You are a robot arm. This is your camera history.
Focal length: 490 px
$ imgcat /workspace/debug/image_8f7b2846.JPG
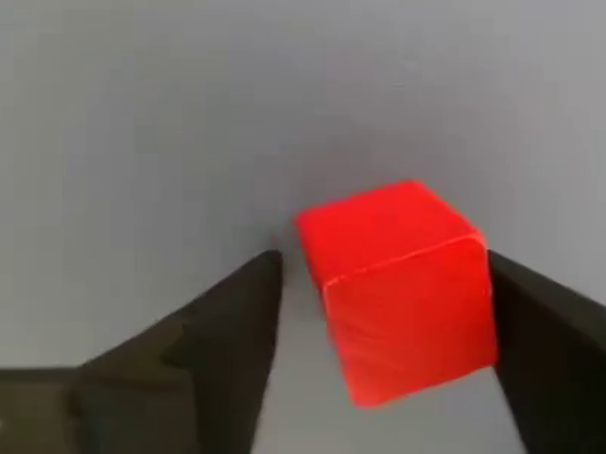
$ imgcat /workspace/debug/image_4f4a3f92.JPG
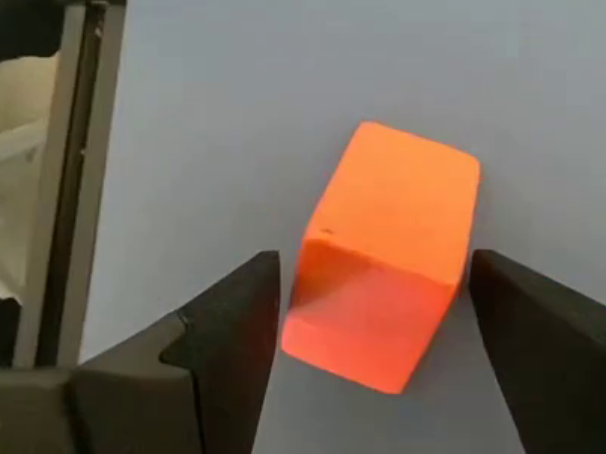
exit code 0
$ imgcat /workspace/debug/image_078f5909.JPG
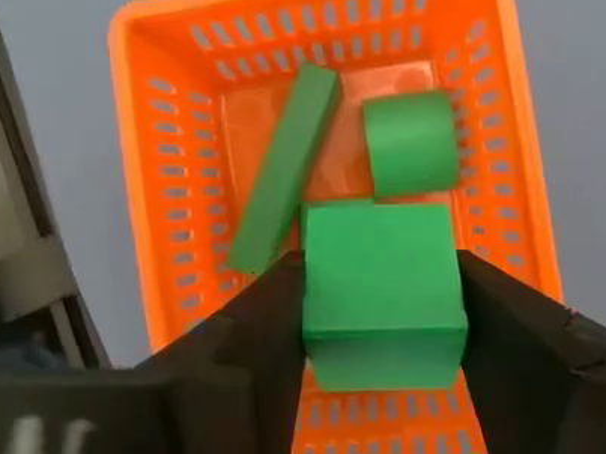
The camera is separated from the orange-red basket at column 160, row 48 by 0.152 meters.
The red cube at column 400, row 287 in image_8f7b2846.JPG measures 0.028 meters across.
